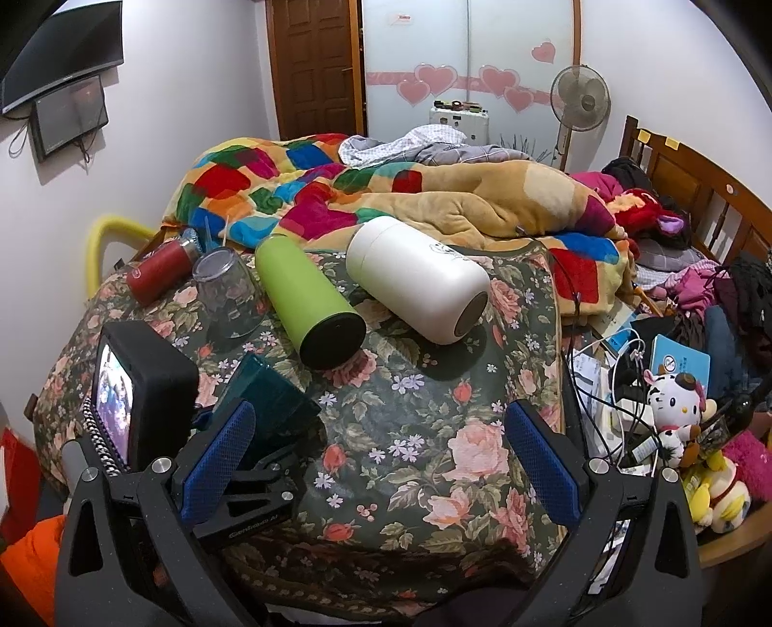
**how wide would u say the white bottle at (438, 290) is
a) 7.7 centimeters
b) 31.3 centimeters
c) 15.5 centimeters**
a

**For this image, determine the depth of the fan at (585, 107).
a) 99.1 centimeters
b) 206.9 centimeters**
a

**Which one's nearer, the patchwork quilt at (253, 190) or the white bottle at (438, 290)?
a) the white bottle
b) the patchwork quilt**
a

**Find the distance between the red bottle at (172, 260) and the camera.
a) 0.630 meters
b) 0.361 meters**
b

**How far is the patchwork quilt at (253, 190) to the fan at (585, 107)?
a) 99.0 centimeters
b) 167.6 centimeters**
b

